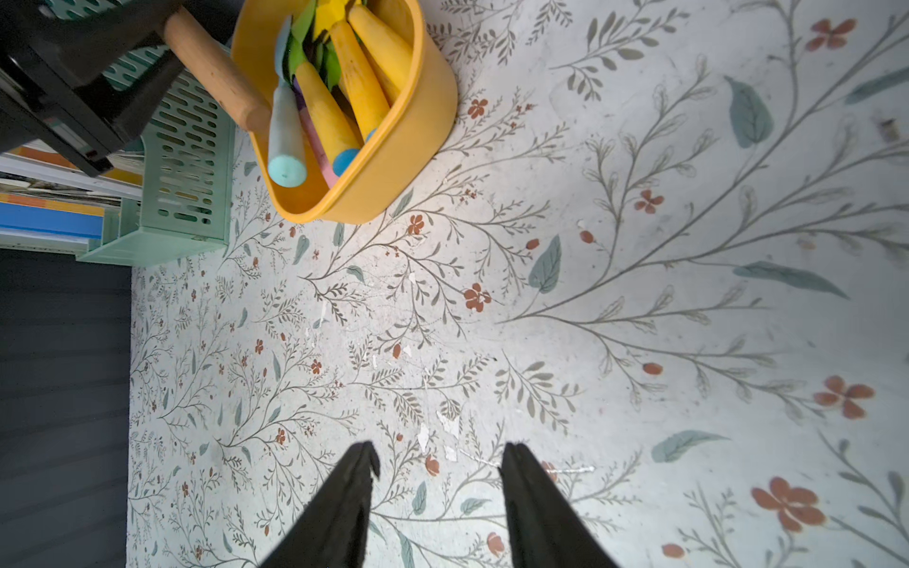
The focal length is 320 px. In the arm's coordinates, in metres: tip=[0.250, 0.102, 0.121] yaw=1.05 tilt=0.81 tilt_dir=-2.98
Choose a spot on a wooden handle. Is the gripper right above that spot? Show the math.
Wooden handle: at (187, 38)
Where the gripper would land: (548, 392)
Offset right in the image ≈ -0.180 m
Offset up in the image ≈ 0.203 m
Image right, in the arm's axes = (cos(yaw), sin(yaw)) = (cos(1.05), sin(1.05)) = (0.498, 0.867)
Image up, in the arm's axes = (-sin(yaw), cos(yaw)) = (-0.867, 0.498)
Move = offset right × image right + offset up × image up = -0.180 × (0.498, 0.867) + 0.203 × (-0.867, 0.498) = (-0.266, -0.055) m
New position = tip + move = (0.250, 0.102) + (-0.266, -0.055) = (-0.016, 0.047) m
Length of the move = √((-0.266)² + (-0.055)²) = 0.272 m
Lined up (within 0.02 m)? 0.272 ≥ 0.02, so no
